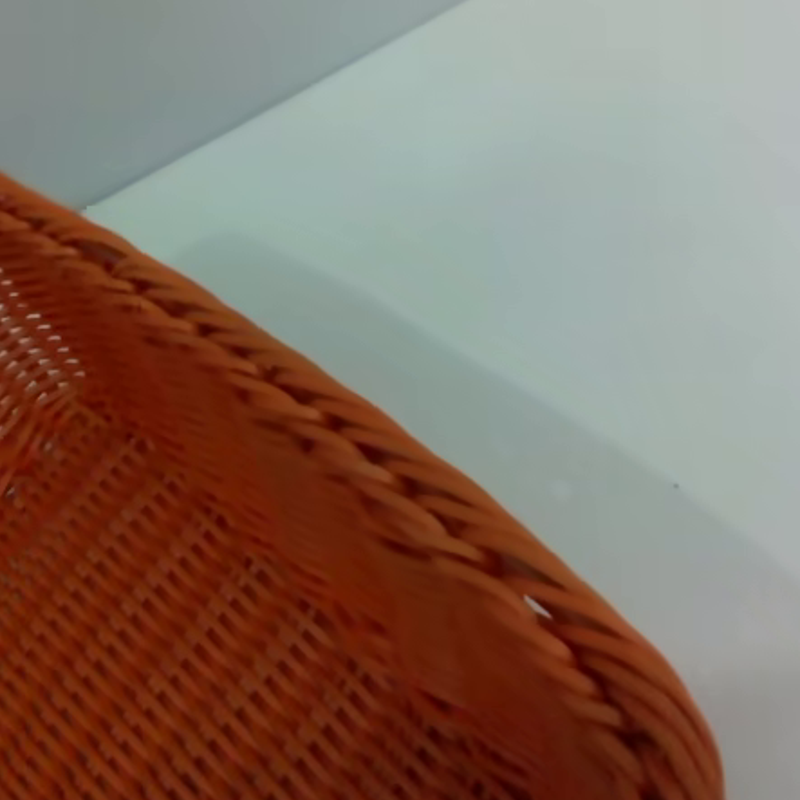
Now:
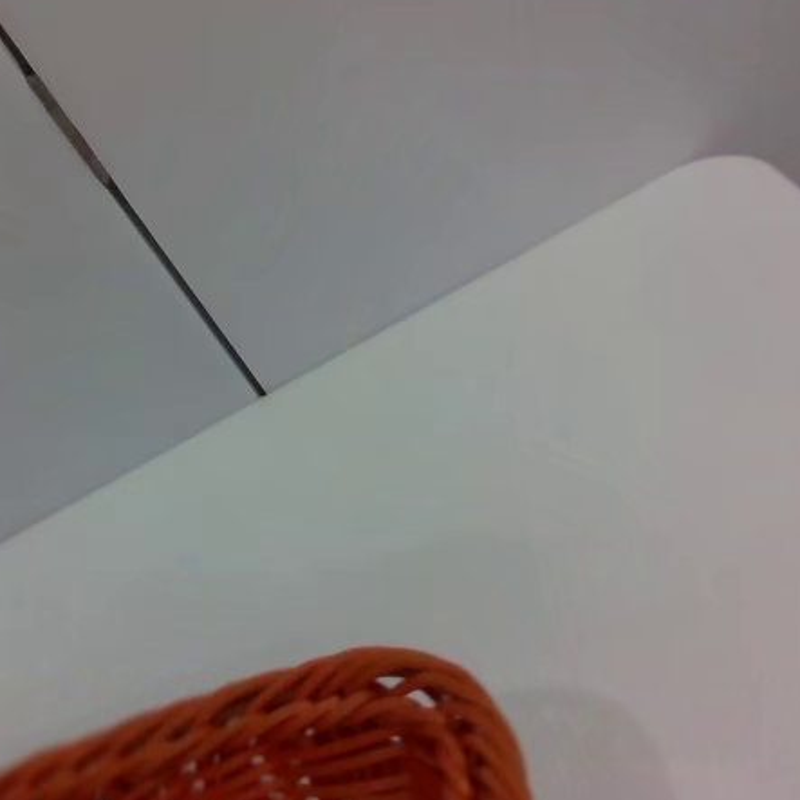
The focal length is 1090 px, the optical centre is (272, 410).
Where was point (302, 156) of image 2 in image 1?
out of view
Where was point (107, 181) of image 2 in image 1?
out of view
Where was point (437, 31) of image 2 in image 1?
out of view
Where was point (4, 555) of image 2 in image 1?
[321, 100]
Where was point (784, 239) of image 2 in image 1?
out of view
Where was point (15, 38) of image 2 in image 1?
out of view
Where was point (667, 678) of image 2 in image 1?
out of view
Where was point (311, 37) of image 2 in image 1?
out of view
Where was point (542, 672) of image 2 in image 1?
out of view
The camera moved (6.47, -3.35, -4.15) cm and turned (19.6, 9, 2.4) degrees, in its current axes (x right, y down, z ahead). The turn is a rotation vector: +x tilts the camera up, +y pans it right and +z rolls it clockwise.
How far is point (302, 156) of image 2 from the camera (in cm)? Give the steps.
In image 1: out of view, so can't triangulate
Depth by eye ≈ 40.2 cm
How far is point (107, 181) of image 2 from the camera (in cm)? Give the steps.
In image 1: out of view, so can't triangulate
Depth by eye ≈ 39.1 cm
